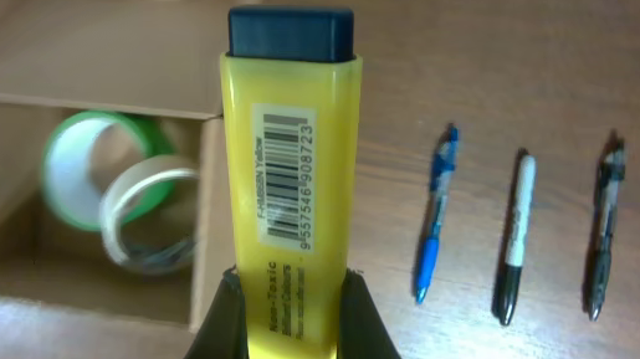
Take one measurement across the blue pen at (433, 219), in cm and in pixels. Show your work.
True span ≈ 14.4 cm
Edges: (420, 302), (449, 127)
Span in pixels = √((449 − 420)² + (302 − 127)²) = 177 px
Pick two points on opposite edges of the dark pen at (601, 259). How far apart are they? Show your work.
True span ≈ 13.5 cm
Edges: (595, 320), (614, 150)
Span in pixels = √((614 − 595)² + (320 − 150)²) = 171 px
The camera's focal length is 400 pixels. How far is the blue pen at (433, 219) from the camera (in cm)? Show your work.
Depth = focal length × true span ÷ span in pixels = 400 × 14.4 ÷ 177 = 32.5 cm
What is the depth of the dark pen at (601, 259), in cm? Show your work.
Depth = focal length × true span ÷ span in pixels = 400 × 13.5 ÷ 171 = 31.6 cm
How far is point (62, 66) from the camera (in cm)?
27.1
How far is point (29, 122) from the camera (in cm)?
34.7
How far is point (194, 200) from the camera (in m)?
0.35
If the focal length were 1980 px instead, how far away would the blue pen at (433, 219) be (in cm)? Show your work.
Depth = focal length × true span ÷ span in pixels = 1980 × 14.4 ÷ 177 = 161.1 cm
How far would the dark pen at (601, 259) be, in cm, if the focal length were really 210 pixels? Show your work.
Depth = focal length × true span ÷ span in pixels = 210 × 13.5 ÷ 171 = 16.6 cm
